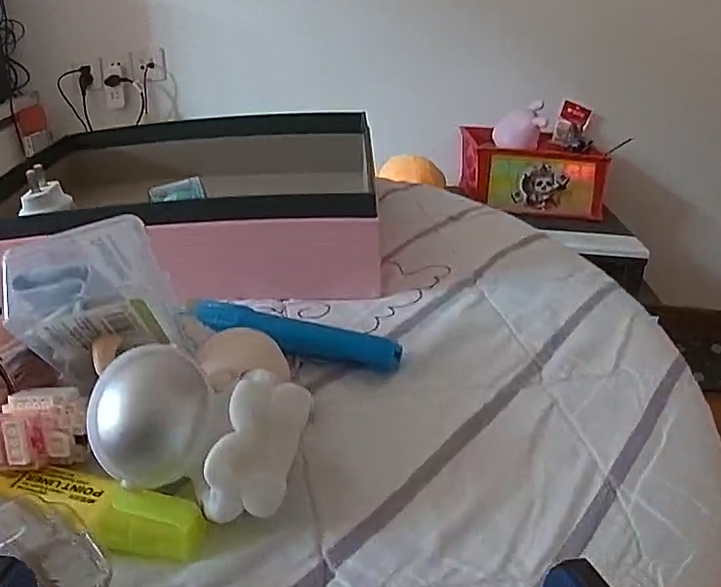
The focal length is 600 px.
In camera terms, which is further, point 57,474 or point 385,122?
point 385,122

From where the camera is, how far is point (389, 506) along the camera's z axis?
0.193 m

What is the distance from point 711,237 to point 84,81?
1816 millimetres

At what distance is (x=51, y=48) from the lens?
1.346 metres

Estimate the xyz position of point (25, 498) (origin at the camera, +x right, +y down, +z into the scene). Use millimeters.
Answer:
(-114, 68, 174)

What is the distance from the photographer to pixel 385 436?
0.225 m

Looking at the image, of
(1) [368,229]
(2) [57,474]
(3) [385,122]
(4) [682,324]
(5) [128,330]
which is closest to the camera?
(2) [57,474]

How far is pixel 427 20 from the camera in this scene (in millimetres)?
1371

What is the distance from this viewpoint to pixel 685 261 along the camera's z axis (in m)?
1.653

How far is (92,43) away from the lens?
4.441 ft

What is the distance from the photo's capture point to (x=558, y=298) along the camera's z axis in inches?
12.83

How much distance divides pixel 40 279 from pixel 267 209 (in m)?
0.134

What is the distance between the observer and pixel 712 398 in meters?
1.424

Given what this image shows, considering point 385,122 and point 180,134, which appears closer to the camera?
point 180,134

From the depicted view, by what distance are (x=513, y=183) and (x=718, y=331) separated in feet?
3.208

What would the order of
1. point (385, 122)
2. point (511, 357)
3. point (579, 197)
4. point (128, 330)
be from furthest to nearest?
point (385, 122) → point (579, 197) → point (511, 357) → point (128, 330)

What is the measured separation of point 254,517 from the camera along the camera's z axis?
18.7 centimetres

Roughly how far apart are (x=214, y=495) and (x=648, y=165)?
165.6 cm

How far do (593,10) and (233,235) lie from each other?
142.5 centimetres

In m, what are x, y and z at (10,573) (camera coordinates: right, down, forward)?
(-0.061, 0.048, 0.084)

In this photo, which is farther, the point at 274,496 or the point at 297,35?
the point at 297,35

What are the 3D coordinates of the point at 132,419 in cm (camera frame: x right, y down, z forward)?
(-6.9, 3.7, 17.1)

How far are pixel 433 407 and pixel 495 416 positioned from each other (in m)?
0.025
